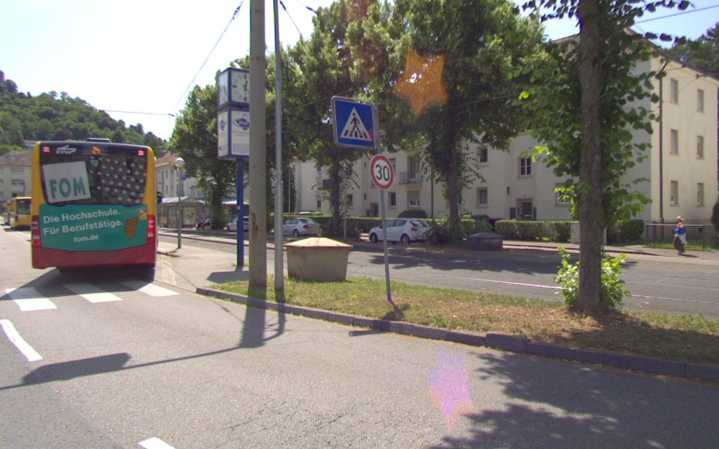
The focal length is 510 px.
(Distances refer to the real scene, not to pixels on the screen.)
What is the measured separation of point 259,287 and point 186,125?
130ft

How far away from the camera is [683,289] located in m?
11.1

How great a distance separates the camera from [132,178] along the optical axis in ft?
38.9

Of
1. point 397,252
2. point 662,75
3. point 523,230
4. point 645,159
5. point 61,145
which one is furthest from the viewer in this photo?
point 523,230

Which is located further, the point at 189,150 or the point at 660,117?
the point at 189,150

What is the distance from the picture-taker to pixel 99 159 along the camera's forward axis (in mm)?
11531

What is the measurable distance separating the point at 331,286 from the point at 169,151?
145 ft

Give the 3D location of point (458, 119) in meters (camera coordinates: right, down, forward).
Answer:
(4.36, -4.48, 21.92)

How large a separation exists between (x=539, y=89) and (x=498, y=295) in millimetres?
4228

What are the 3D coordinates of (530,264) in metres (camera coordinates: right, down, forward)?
(5.77, 1.32, 16.91)

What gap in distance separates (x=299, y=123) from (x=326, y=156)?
9.15 ft

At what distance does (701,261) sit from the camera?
18291 millimetres

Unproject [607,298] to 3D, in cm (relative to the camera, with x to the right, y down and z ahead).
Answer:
(332, 97, 671)

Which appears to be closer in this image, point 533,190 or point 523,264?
point 523,264

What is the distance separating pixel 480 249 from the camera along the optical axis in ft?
70.4

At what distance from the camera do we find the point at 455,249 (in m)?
22.4

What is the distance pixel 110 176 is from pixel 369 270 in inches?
291

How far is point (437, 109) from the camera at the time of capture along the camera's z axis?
76.2 ft

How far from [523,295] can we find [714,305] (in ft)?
11.3

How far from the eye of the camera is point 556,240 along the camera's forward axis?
27.4 metres

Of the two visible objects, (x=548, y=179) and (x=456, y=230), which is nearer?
(x=456, y=230)

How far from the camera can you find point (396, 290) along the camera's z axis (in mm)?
9812

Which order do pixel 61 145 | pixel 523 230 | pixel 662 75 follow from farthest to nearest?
pixel 523 230
pixel 61 145
pixel 662 75
